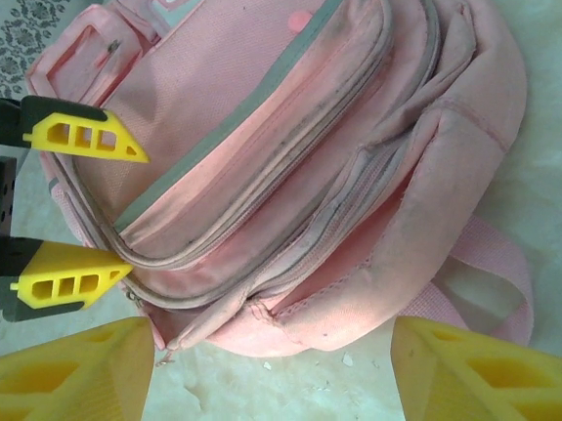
The pink bag strap located at (x=482, y=247) lies roughly 6 in from the fingertips.
